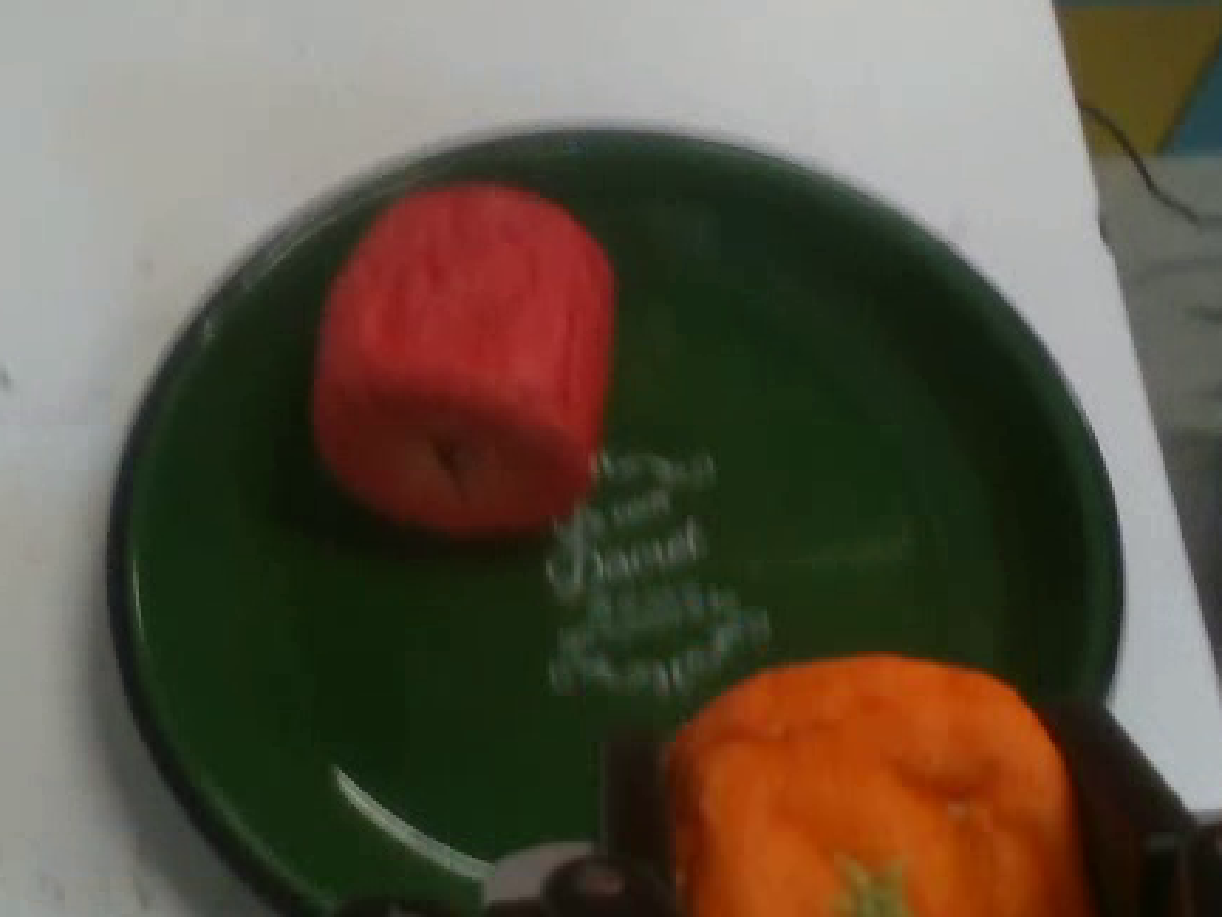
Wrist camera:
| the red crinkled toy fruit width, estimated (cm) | 6.2 |
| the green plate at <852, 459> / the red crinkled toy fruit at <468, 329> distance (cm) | 11.2 |
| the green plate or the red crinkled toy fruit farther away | green plate |
